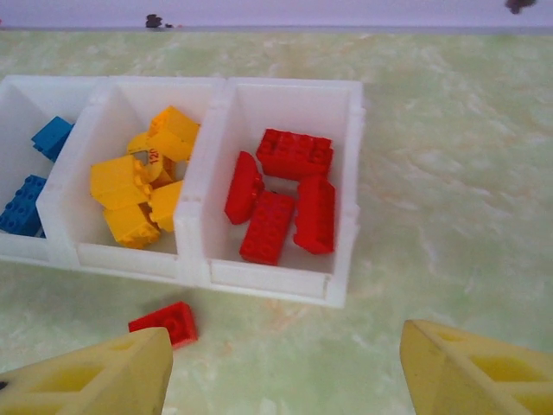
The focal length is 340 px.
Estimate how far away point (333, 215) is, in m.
0.29
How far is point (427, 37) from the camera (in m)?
0.41
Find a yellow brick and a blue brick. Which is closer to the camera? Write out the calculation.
Yellow brick: pixel (119, 185), depth ≈ 28.4 cm
Blue brick: pixel (48, 140), depth ≈ 36.3 cm
Compare the depths: 28.4 < 36.3
Closer: yellow brick
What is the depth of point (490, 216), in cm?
30.1
